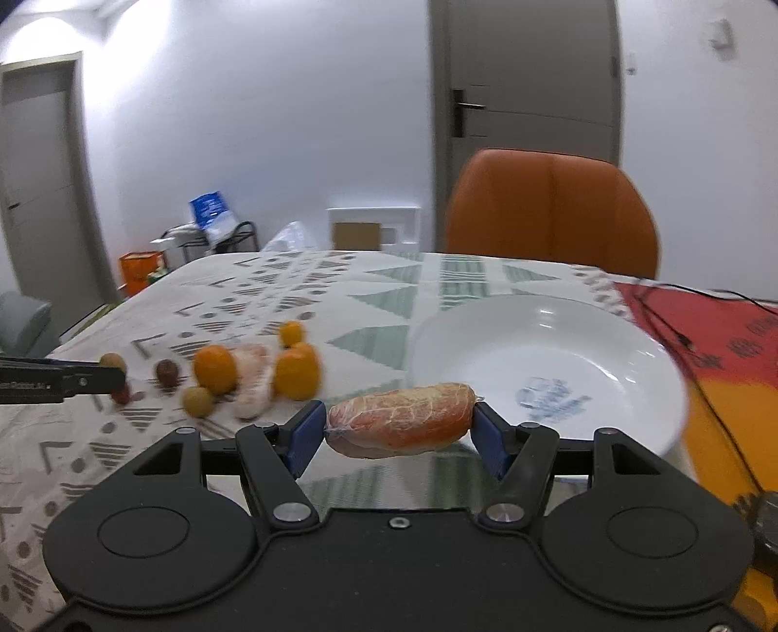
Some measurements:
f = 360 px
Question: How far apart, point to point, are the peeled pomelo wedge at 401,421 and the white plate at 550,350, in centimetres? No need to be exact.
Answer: Straight line: 22 centimetres.

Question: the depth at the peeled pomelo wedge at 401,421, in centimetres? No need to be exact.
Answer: The camera is 12 centimetres from the peeled pomelo wedge at 401,421.

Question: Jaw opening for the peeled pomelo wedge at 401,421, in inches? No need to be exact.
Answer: Close to 1 inch.

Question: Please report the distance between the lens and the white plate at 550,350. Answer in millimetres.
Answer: Estimated at 297 millimetres.

